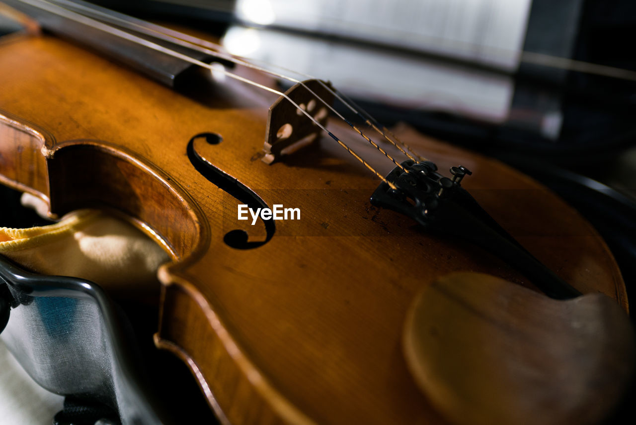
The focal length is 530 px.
1. What's the range from the camera to the violin bridge? (Unit: cm)
21.0
2. What's the range from the camera to the spot at pixel column 35, row 128? (Unit: cm)
21.1
3. What's the range from the camera to the f-hole? (Unit: cm)
19.9
4. What's the range from the camera to the spot at pixel column 234, row 172? (Unit: cm)
20.1
5. What's the range from the camera to the spot at pixel column 114, row 245? (Unit: cm)
21.3
6. What's the range from the camera to the spot at pixel column 159, row 185? (Unit: cm)
19.6
7. Determine the distance from the f-hole at column 230, row 189 to the violin bridge at column 295, row 120. (Unit: cm)
3.8
8. Between the spot at pixel column 114, row 245 and the spot at pixel column 234, row 172, what's the distance? (Unit: cm)
5.8
